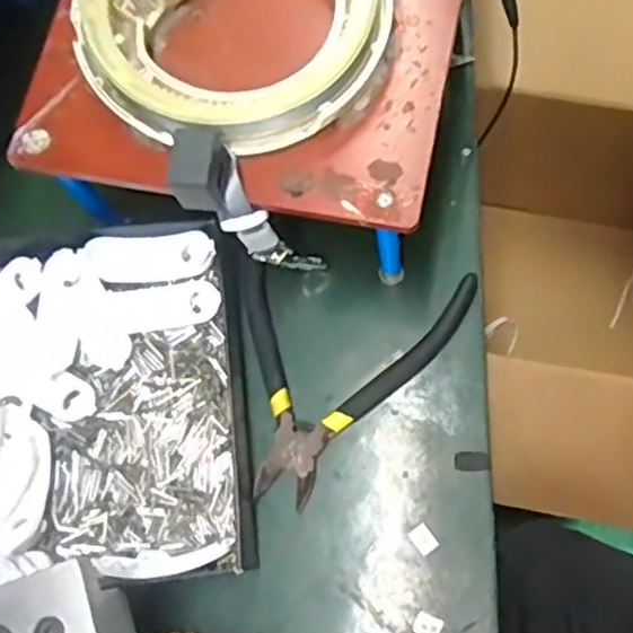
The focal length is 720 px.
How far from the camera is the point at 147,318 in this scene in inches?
15.13

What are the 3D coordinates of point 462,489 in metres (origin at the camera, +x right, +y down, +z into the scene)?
(0.074, 0.087, 0.354)

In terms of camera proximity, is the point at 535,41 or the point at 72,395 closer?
the point at 72,395

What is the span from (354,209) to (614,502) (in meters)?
0.62

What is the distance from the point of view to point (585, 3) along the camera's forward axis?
0.89 m

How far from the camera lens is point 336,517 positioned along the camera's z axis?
36.2 cm

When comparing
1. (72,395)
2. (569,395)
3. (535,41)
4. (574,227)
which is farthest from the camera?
(574,227)

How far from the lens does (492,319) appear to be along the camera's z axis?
1163 millimetres

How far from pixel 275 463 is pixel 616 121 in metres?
0.75

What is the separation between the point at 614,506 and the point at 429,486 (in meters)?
0.52

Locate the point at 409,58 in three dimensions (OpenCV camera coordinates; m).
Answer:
(0.042, -0.115, 0.324)

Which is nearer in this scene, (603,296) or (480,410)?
(480,410)

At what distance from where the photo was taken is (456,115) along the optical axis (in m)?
0.41

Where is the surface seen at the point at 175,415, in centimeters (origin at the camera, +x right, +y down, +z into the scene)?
(-7.0, 5.1, 37.6)

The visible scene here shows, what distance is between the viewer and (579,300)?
3.749 feet

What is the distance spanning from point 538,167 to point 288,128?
0.82 metres

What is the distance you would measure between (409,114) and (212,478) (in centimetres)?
19.7

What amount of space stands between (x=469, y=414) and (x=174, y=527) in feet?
0.52

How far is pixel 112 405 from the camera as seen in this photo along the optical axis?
37.9 centimetres

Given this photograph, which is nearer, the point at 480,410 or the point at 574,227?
the point at 480,410

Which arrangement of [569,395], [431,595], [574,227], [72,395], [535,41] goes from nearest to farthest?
[431,595], [72,395], [569,395], [535,41], [574,227]

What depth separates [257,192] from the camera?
1.044 feet

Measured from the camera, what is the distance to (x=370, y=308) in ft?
1.29
